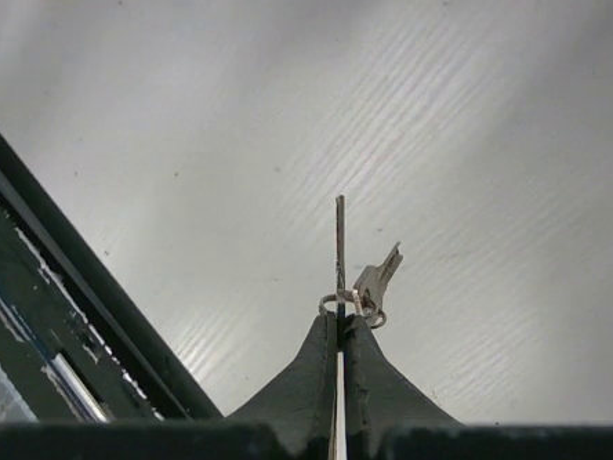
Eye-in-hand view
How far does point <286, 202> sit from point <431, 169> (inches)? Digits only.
3.4
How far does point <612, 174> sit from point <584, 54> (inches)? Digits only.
2.1
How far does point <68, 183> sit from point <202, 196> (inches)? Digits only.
4.8
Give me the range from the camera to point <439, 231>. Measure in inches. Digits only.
10.6
